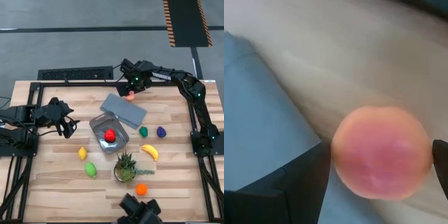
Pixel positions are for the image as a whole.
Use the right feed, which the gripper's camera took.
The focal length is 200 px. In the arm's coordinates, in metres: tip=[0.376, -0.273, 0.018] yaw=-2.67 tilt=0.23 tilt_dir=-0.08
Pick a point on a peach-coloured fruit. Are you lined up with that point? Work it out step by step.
Peach-coloured fruit: pixel (380, 151)
Spot straight below the gripper: (382, 147)
Gap right in the image ≈ 0.000 m
Gap up in the image ≈ 0.002 m
Image right, in the arm's axes = (cos(yaw), sin(yaw)) = (cos(-2.67), sin(-2.67)) = (-0.891, -0.454)
Image up, in the arm's axes = (-sin(yaw), cos(yaw)) = (0.454, -0.891)
Move = gap right * image right + gap up * image up = 0.000 * (-0.891, -0.454) + 0.002 * (0.454, -0.891) = (0.001, -0.002) m
New position = tip + move = (0.376, -0.273) + (0.001, -0.002) = (0.377, -0.275) m
Length of the move = sqrt(0.001^2 + (-0.002)^2) = 0.002 m
Lined up (within 0.02 m)? 0.002 < 0.02, so yes
